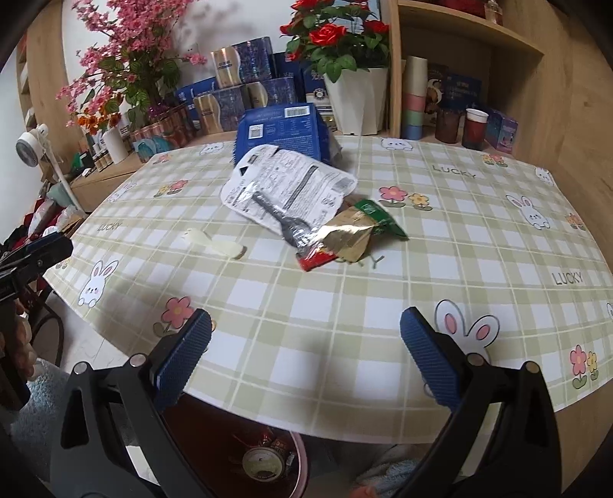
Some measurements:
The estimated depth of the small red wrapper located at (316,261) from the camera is 239 mm.
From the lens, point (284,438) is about 389 mm away.
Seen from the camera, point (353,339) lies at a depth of 183 mm.
